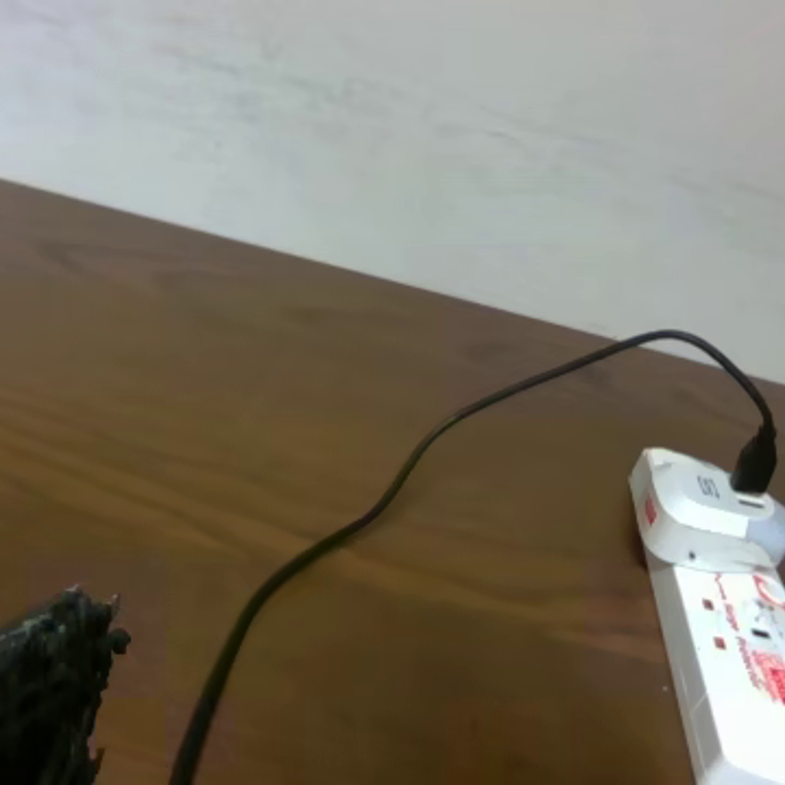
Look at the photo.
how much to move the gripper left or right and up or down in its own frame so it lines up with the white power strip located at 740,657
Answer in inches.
4.9 in to the right, then 5.9 in down

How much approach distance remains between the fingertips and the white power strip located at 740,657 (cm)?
about 14.8 cm

